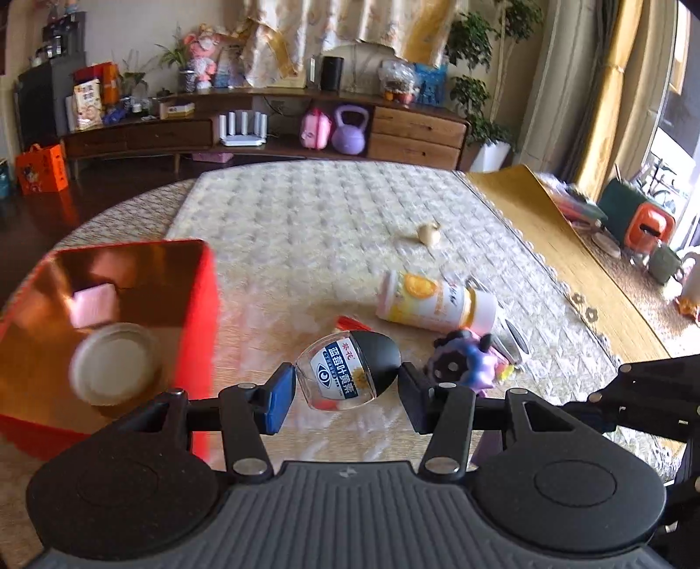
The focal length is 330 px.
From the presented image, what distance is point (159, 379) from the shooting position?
0.657ft

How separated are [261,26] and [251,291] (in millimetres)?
1705

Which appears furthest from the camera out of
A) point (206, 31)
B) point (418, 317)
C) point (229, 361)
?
point (206, 31)

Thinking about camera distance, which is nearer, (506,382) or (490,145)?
(506,382)

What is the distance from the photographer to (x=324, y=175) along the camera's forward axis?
1.808ft

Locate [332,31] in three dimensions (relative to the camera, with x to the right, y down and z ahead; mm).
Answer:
(-76, -1372, 1325)

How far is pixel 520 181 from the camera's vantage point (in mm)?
628

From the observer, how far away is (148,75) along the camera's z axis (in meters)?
1.462

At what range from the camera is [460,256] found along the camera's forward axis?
408 millimetres

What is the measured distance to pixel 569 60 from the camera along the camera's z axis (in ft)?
3.621

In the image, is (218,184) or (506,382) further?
(218,184)

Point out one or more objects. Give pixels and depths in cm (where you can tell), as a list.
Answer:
- small clear bottle [347,370]
- purple toy [468,363]: 21.2 cm
- pink block [94,301]: 24.6 cm
- white lid [114,367]: 18.8 cm
- yellow mat [568,249]: 49.2 cm
- yellow-and-white bottle [431,300]: 27.1 cm

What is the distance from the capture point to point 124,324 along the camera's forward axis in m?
0.214

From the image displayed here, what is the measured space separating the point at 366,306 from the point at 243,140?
1.678 metres

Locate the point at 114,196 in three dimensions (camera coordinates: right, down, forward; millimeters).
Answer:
(-1271, -524, 1415)

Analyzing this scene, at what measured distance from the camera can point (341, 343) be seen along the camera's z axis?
152 mm

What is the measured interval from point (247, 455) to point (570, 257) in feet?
1.928

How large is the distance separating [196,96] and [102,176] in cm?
82.9
